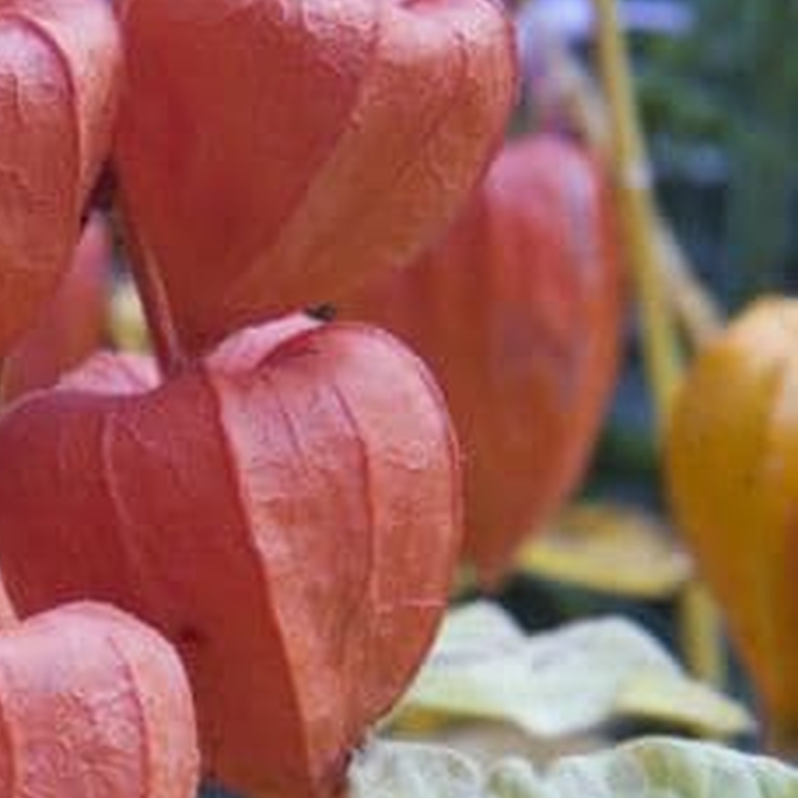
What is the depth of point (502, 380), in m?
1.096
